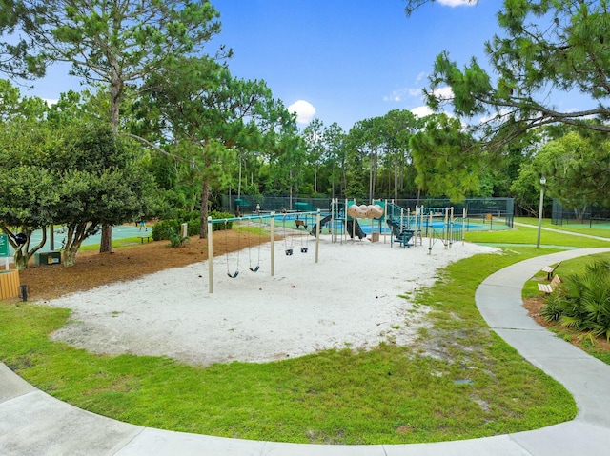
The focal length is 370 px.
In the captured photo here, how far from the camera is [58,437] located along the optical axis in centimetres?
348

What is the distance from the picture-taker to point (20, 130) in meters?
10.8

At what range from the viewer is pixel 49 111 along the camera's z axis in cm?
1527

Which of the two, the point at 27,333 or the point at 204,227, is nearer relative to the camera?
the point at 27,333

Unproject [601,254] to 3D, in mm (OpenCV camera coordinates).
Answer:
(12537, 1127, 15805)

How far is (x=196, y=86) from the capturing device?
14320mm

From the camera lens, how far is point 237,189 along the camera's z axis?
46312 millimetres

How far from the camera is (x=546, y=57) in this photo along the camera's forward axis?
6.75m

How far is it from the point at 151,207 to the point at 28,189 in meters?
3.20

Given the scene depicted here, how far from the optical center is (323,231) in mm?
25750

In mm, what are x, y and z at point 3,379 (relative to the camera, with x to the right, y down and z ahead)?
(-3781, 1900, 4691)

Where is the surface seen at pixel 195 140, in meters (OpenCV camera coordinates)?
(-4.87, -3.91, 16.70)

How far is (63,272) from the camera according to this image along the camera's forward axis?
11.2 m

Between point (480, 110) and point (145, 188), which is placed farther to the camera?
point (145, 188)

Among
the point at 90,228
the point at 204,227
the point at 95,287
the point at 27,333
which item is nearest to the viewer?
the point at 27,333

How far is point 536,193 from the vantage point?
143ft

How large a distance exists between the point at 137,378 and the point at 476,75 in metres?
7.66

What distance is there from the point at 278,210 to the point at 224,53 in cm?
2274

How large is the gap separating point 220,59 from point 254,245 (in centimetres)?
852

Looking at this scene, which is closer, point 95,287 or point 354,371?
point 354,371

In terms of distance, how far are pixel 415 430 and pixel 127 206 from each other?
9.47 m

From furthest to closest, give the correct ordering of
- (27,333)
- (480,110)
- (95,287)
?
(95,287) > (480,110) > (27,333)

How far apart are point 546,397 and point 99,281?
1052 centimetres
